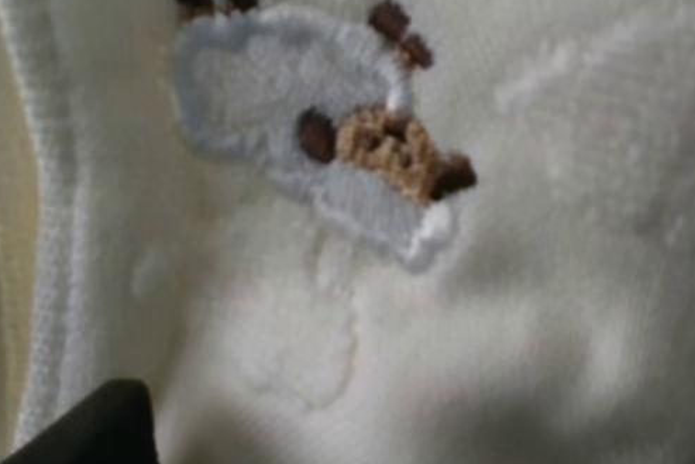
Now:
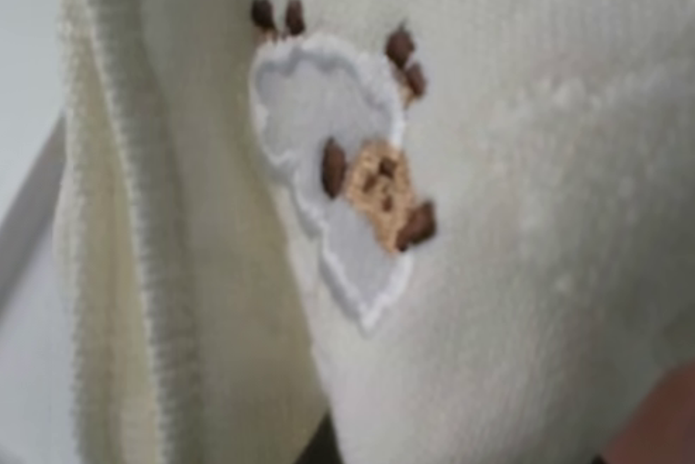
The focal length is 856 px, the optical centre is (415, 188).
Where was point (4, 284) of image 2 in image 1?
out of view
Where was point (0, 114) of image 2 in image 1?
out of view
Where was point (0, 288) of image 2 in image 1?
out of view
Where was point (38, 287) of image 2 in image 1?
out of view
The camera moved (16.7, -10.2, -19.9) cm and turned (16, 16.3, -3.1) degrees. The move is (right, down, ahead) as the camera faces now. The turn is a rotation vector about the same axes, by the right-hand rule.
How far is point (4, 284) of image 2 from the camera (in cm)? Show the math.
Same point in image 1: out of view, so can't triangulate
Estimated depth ≈ 34.9 cm
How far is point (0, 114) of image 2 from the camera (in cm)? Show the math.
Same point in image 1: out of view, so can't triangulate
Estimated depth ≈ 35.8 cm
